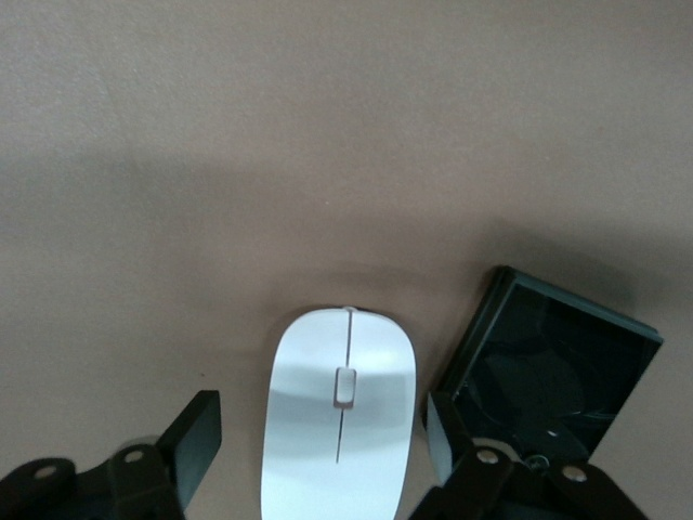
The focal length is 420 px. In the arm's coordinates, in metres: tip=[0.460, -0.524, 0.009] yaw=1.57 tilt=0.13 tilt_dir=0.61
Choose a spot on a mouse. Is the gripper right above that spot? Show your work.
Mouse: at (342, 381)
Spot straight below the gripper: (323, 423)
Gap right in the picture ≈ 0.007 m
Gap up in the picture ≈ 0.022 m
Picture right, in the arm's axes = (cos(yaw), sin(yaw)) = (cos(1.57), sin(1.57)) = (0.001, 1.000)
Picture up, in the arm's axes = (-sin(yaw), cos(yaw)) = (-1.000, 0.001)
Move = gap right × picture right + gap up × picture up = 0.007 × (0.001, 1.000) + 0.022 × (-1.000, 0.001) = (-0.022, 0.007) m
Goal = tip + move = (0.460, -0.524) + (-0.022, 0.007) = (0.438, -0.517) m
Length of the move = √((-0.022)² + 0.007²) = 0.023 m
Lined up (within 0.02 m)? 0.023 ≥ 0.02, so no
